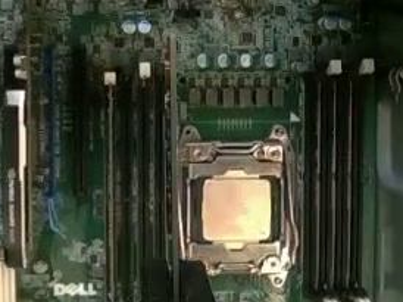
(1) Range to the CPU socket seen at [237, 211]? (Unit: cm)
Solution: around 36.7 centimetres
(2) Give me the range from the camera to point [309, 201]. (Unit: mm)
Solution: around 379 millimetres
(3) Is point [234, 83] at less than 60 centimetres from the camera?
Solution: yep
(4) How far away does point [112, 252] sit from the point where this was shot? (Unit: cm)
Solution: around 35.9 centimetres
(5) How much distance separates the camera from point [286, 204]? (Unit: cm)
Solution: around 37.5 centimetres
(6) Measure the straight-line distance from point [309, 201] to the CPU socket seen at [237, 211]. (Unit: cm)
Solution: around 4.8 centimetres
